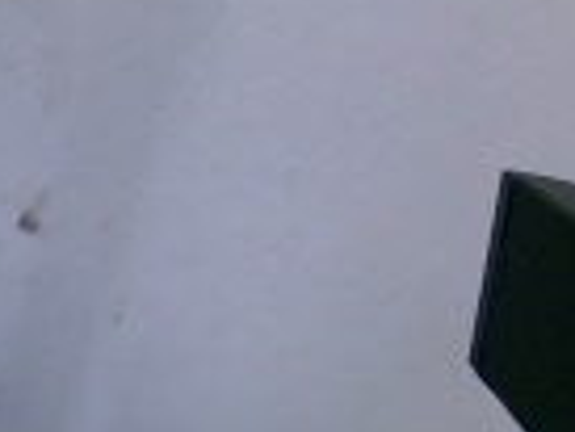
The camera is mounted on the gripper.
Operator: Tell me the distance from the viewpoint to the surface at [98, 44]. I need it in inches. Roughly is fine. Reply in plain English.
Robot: From the viewpoint of this photo, the surface at [98, 44] is 11 in away.
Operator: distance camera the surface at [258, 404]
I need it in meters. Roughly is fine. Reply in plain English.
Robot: The surface at [258, 404] appears at a camera distance of 0.31 m.
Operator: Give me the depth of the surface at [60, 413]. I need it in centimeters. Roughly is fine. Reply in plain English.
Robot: From where the picture was taken, the surface at [60, 413] is about 30 cm away.
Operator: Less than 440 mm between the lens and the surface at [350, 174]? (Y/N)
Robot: Y
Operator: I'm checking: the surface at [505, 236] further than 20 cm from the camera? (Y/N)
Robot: N
